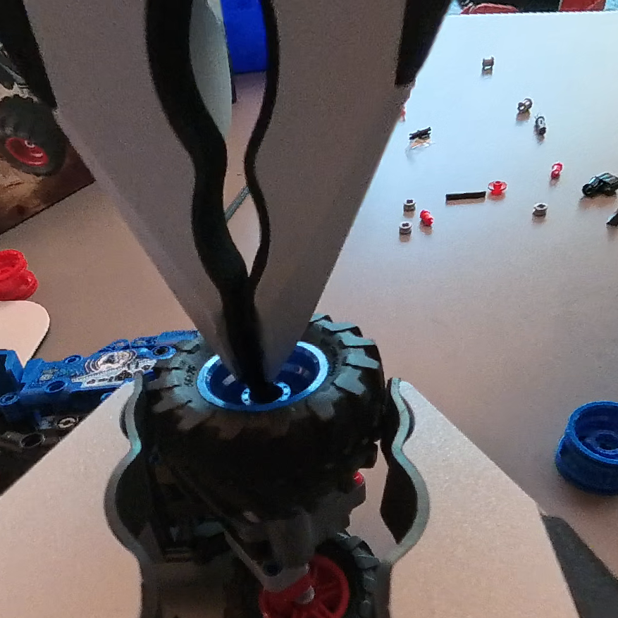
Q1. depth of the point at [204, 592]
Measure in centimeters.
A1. 19.2 cm

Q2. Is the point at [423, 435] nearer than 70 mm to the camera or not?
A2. no

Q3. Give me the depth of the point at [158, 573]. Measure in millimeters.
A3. 200 mm

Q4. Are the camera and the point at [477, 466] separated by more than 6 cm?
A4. yes

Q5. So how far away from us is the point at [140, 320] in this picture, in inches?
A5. 12.9 in

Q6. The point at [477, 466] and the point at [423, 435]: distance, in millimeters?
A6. 12 mm

